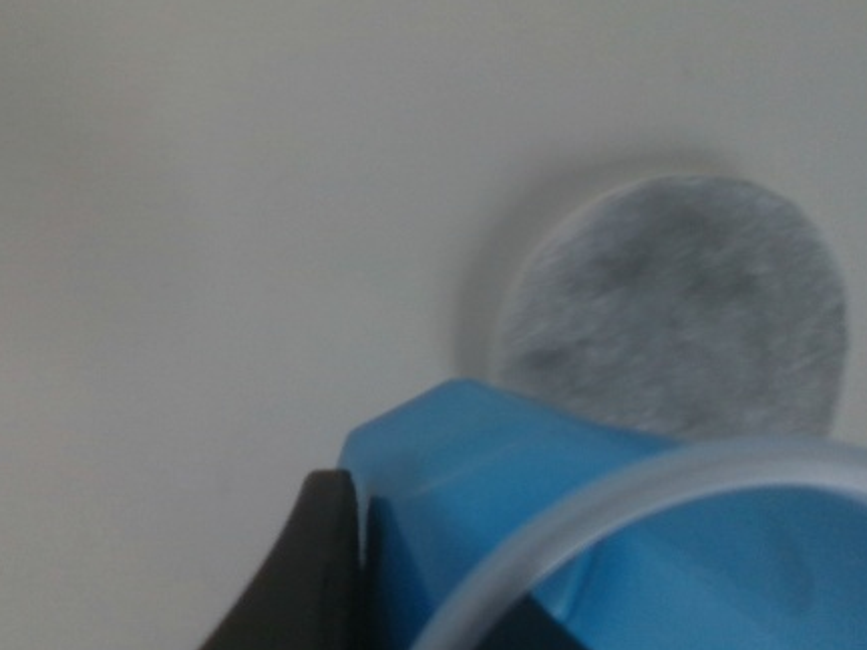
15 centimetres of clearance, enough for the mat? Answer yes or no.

Yes

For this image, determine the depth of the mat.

I'd say 21.1 centimetres.

